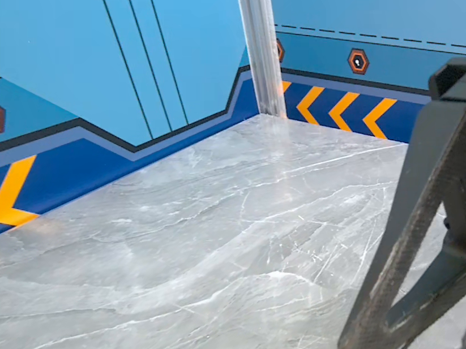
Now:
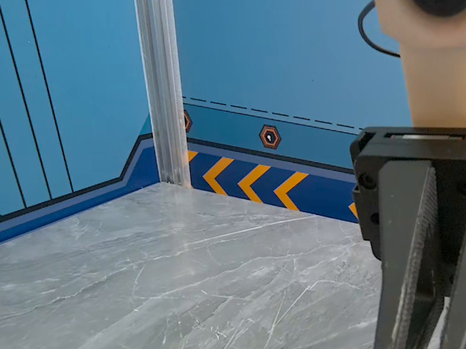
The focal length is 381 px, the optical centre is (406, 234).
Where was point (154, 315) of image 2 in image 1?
[259, 237]
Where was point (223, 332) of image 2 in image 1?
[319, 256]
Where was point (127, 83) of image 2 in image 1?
[224, 14]
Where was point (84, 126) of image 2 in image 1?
[191, 61]
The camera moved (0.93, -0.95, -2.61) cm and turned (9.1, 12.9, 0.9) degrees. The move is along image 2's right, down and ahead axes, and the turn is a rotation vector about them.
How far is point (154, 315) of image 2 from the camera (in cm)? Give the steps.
Same point in image 1: (259, 237)
Lens distortion: small
Corrected for the turn = (259, 237) rotated by (-9.1, -12.9, -0.9) degrees = (146, 306)
Parallax in y = 306 - 315 = -9 px, too small to triangulate
Estimated depth ≈ 42.8 cm
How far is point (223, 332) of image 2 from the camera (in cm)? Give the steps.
Same point in image 1: (319, 256)
Lens distortion: small, but non-square pixels can throw off triangulation
Estimated depth ≈ 41.9 cm
